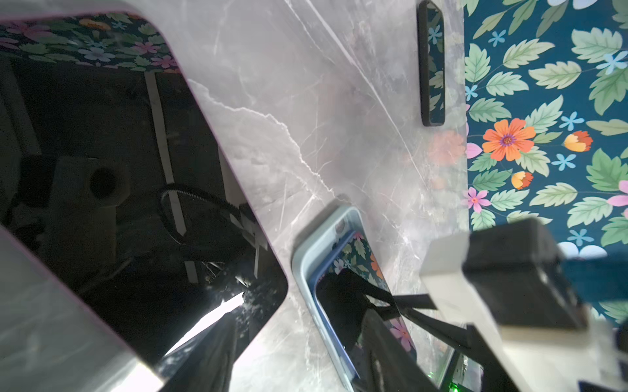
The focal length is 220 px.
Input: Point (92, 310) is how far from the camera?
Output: 0.076m
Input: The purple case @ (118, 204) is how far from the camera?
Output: 0.080m
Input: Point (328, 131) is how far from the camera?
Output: 0.173m
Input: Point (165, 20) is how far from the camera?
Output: 0.097m
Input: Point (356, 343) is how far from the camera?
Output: 0.173m
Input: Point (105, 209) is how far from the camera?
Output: 0.078m
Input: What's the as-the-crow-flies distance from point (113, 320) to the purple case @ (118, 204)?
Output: 0.040m
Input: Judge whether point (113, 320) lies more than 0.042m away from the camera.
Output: Yep
